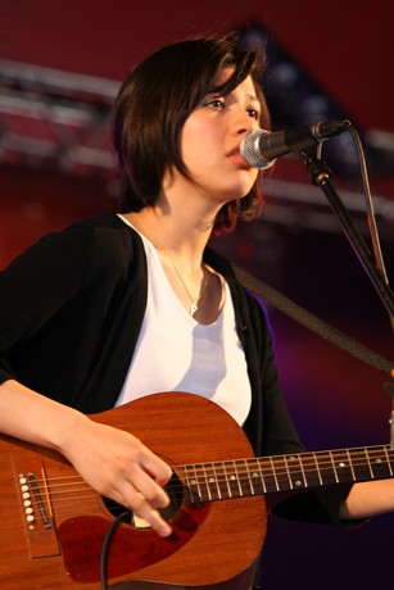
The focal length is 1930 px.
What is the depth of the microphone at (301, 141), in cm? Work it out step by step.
Opposite edges: (244, 161), (346, 120)
True size parallel to the image plane ≈ 26.1 cm
Size in pixels = sqrt((346 - 244)^2 + (161 - 120)^2) = 110 px
Distance from the camera = focal length * true size / size in pixels = 1930 * 26.1 / 110 = 457.9 cm
